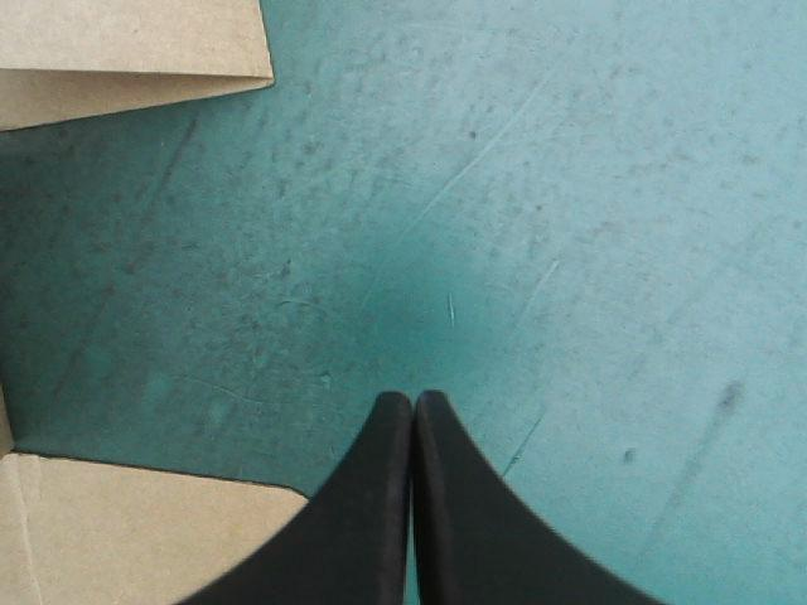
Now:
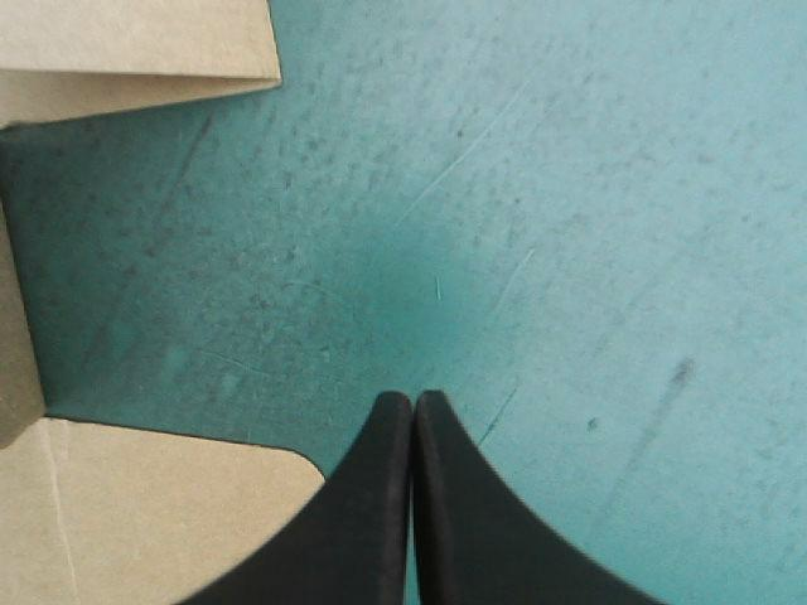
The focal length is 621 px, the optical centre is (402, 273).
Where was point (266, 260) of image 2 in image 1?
[259, 276]
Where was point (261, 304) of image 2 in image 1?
[253, 325]
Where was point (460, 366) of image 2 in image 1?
[477, 393]
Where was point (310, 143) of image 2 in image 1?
[307, 147]
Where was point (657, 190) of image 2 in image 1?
[696, 194]
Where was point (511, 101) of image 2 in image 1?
[530, 96]
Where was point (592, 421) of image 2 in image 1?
[628, 453]
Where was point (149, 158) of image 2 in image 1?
[128, 164]
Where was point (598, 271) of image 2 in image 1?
[630, 285]
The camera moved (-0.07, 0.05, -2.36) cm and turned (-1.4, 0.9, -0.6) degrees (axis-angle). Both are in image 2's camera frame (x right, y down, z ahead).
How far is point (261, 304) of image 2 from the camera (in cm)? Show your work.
In image 1: (253, 325)
Lens distortion: small
Corrected for the turn = (253, 325) rotated by (1.4, -0.9, 0.6) degrees = (242, 308)
Shift in x = 242 - 261 = -19 px
Pixels from centre = 242 - 402 = -160 px
Depth = (focal length · move right - pixels from centre · move ahead) / shift = (621 · (-0.07) - (-160) · (-2.36)) / (-19) = (-43.47 - 377.6) / (-19) = -421.07 / (-19) = 22.2 cm
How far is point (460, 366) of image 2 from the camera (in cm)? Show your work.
In image 1: (477, 393)
Lens distortion: small
Corrected for the turn = (477, 393) rotated by (1.4, -0.9, 0.6) degrees = (466, 378)
Shift in y = 378 - 366 = 12 px
Pixels from centre = 378 - 273 = 105 px
Depth = (focal length · move down - pixels from centre · move ahead) / shift = (621 · 0.05 - 105 · (-2.36)) / 12 = (31.05 - (-247.8)) / 12 = 278.85 / 12 = 23.2 cm
